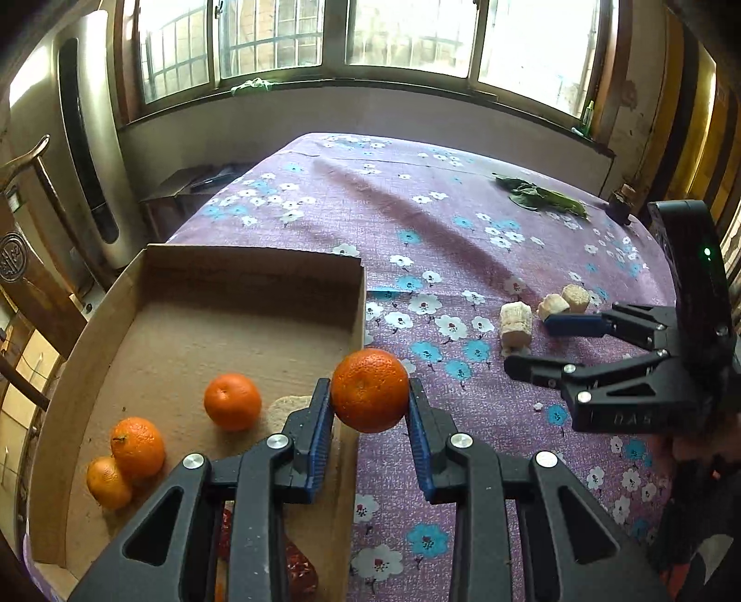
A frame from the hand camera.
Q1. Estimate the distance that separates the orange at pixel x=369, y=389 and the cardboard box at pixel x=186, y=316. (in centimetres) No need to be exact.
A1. approximately 18 centimetres

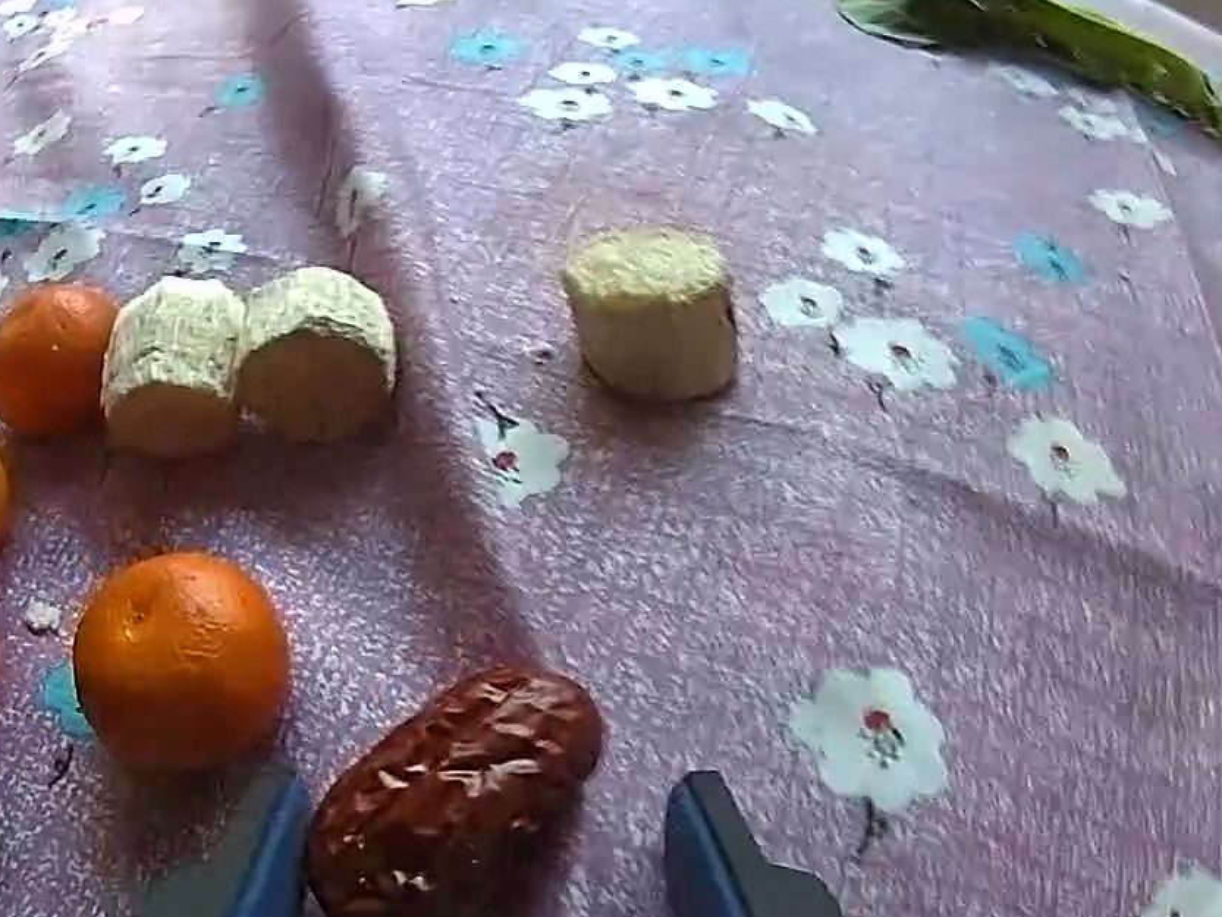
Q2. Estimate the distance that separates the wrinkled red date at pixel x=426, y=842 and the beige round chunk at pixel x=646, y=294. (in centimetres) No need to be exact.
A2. approximately 11 centimetres

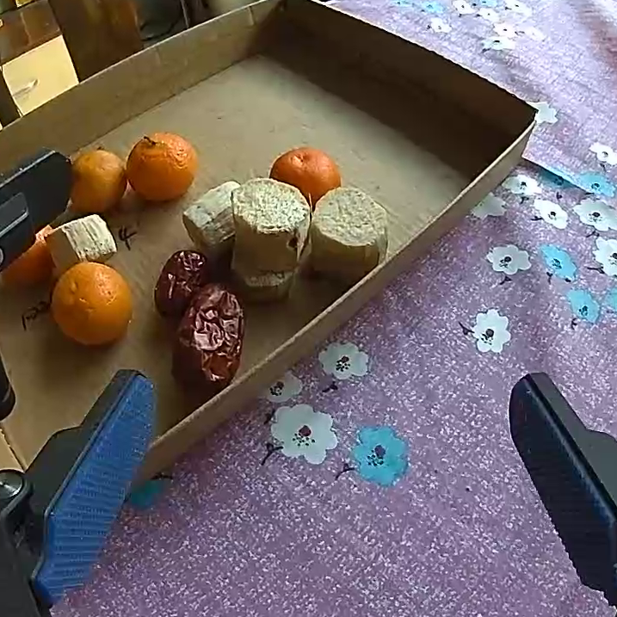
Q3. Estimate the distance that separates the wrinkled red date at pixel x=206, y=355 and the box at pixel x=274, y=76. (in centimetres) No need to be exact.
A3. approximately 22 centimetres

